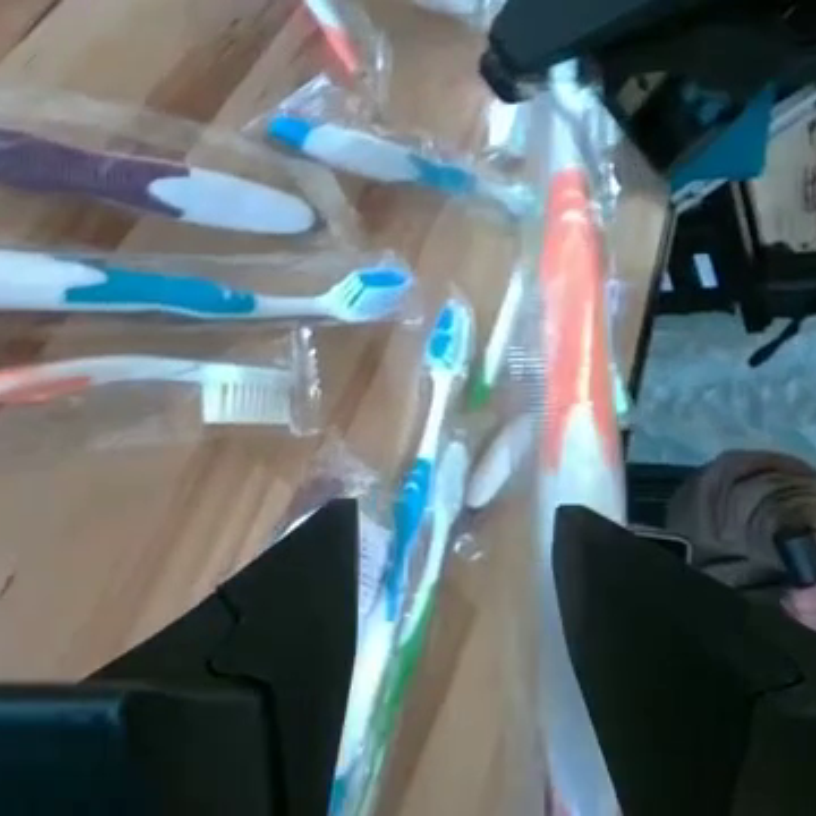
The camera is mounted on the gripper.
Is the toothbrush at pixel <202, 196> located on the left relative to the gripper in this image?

yes

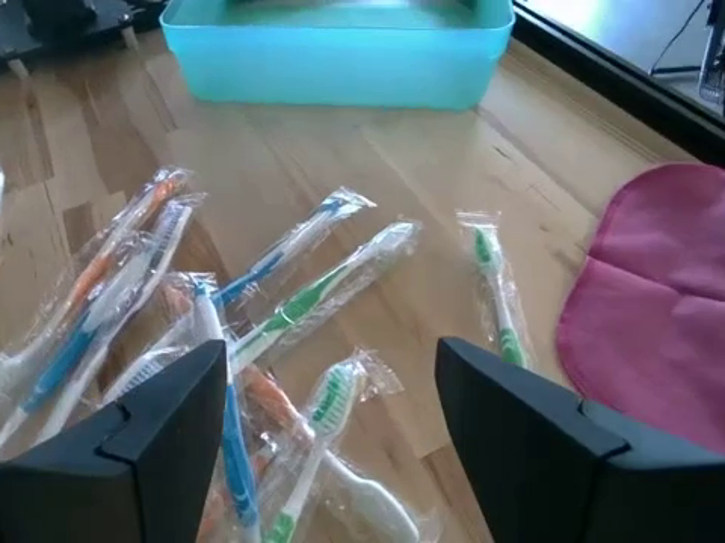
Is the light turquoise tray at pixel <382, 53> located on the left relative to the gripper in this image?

no

